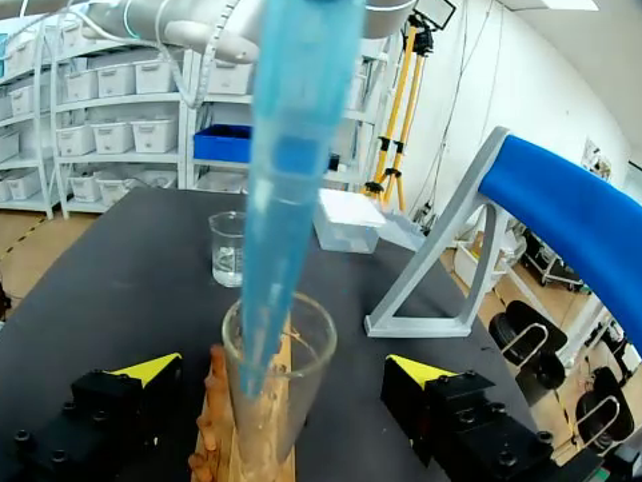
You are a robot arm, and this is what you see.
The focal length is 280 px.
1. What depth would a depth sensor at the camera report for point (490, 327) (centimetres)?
106
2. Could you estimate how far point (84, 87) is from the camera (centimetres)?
122
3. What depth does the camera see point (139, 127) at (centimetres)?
146
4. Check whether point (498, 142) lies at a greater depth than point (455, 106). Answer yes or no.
No.
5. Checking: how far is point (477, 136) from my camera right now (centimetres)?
228
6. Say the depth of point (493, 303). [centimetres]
186
